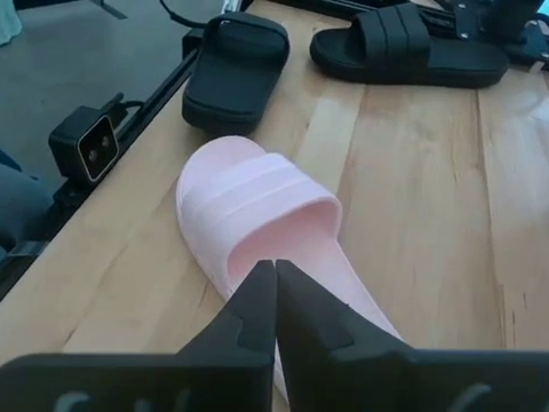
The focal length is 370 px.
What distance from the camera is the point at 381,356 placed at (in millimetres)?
46

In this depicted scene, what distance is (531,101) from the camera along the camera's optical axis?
1.604 feet

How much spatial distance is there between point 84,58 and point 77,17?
0.462m

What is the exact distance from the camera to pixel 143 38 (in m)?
1.995

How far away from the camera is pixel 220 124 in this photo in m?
0.331

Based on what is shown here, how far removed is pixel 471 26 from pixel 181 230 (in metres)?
0.512

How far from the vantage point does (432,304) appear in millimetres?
281

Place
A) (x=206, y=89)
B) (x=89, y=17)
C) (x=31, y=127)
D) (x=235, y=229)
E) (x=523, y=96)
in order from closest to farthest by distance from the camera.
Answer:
(x=235, y=229), (x=206, y=89), (x=523, y=96), (x=31, y=127), (x=89, y=17)

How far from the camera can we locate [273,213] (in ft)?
0.779

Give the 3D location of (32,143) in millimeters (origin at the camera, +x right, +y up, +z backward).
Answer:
(-961, 248, -1389)

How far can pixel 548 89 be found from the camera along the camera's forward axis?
1.685ft

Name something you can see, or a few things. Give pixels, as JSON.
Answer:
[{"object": "pink slide", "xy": [268, 234]}]

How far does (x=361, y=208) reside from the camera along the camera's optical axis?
330mm

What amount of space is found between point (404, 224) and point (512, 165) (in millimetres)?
164

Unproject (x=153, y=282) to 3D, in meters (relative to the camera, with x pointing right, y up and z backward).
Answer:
(-0.086, -0.054, -0.255)

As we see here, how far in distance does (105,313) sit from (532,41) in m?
0.628

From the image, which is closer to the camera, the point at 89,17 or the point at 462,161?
the point at 462,161

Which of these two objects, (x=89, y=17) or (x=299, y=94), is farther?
(x=89, y=17)
